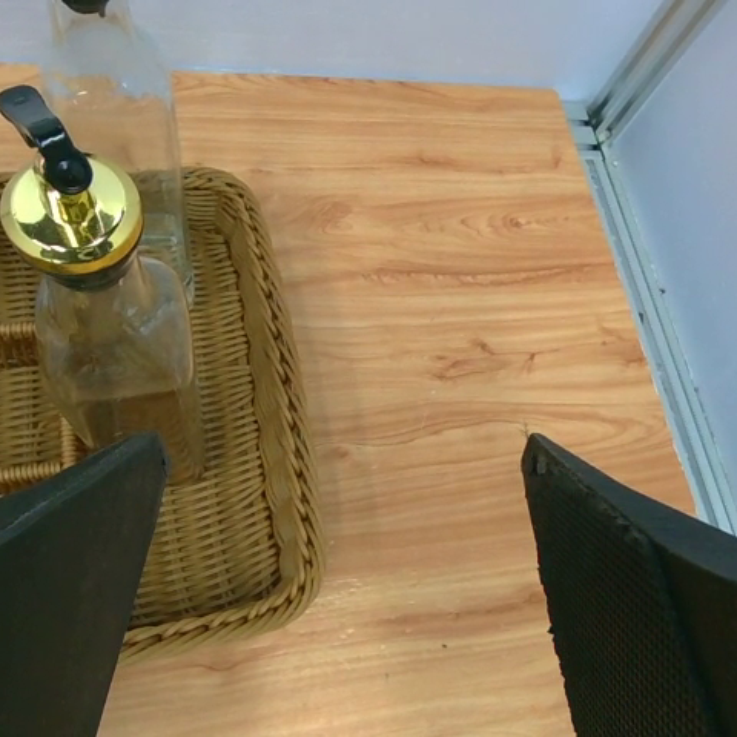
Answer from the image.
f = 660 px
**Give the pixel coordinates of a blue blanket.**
I'd need a view that shows the blue blanket, and this one doesn't.

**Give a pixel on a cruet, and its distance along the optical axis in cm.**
(102, 307), 20.1 cm

